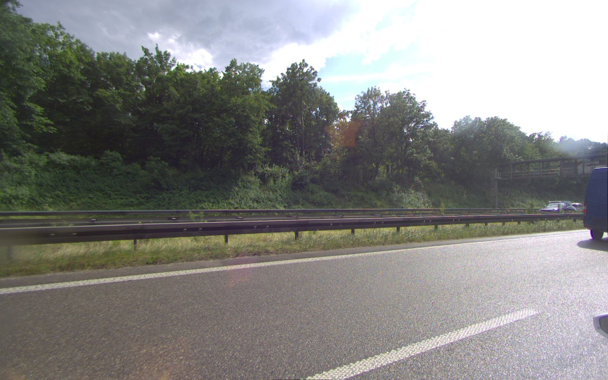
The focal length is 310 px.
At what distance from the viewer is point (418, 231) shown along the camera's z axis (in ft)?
35.0

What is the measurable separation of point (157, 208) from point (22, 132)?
16.7 m

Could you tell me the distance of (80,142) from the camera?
37839mm

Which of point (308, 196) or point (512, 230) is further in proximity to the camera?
point (308, 196)

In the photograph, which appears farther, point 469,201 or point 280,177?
point 469,201

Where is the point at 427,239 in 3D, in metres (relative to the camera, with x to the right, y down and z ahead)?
(3.96, 1.48, 10.18)

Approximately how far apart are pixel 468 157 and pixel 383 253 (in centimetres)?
6126

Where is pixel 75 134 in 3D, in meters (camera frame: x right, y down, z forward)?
(-27.67, -6.64, 37.40)

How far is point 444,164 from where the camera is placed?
2322 inches

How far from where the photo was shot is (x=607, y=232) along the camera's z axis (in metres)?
11.0

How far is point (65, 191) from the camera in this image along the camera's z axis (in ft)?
85.0

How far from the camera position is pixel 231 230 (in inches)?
295

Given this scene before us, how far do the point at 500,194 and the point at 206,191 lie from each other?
57.7 meters

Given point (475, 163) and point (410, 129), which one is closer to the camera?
point (410, 129)

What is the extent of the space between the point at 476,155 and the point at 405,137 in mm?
17736

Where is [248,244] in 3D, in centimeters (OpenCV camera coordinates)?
(-139, 122, 755)

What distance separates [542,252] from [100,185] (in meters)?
31.4

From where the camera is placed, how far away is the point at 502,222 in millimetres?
14264

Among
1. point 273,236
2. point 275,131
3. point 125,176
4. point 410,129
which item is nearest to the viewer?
point 273,236

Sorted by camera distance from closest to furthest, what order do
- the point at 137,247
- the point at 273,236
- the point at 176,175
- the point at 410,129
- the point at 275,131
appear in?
the point at 137,247 → the point at 273,236 → the point at 176,175 → the point at 410,129 → the point at 275,131

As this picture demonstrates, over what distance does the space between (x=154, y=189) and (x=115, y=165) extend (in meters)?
4.72

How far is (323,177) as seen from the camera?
41736 mm

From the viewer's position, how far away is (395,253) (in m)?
7.66
